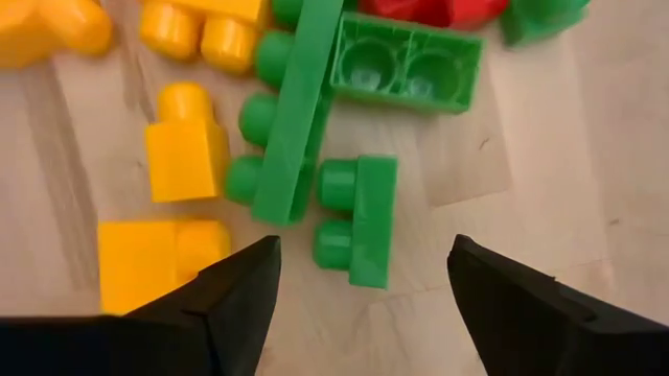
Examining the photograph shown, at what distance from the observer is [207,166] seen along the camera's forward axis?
162 millimetres

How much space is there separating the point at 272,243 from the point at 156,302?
0.129ft

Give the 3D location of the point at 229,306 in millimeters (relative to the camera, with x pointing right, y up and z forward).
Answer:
(-20, -23, 65)

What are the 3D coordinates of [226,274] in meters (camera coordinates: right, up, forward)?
(-0.024, -0.019, 0.075)

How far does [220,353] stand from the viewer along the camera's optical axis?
0.204ft

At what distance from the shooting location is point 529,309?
0.224ft

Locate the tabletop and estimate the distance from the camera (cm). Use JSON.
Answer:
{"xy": [544, 178], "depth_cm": 19.1}

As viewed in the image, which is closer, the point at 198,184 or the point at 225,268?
the point at 225,268

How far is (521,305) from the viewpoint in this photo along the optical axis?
7.1 cm

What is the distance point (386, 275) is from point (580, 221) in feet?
0.402

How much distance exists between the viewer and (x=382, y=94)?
0.517 ft

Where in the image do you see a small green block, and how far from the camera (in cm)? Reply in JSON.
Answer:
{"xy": [358, 220], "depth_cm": 16.0}

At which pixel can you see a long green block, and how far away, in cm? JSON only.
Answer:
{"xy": [294, 109], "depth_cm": 15.3}

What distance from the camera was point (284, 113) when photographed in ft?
0.502

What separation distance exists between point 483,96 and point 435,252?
0.092 metres

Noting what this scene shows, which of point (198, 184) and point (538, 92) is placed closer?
point (198, 184)

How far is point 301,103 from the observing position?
15.2 centimetres

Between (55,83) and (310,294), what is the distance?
0.191 metres

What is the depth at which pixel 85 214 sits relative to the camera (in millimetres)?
198

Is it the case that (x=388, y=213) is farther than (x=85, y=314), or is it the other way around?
(x=85, y=314)
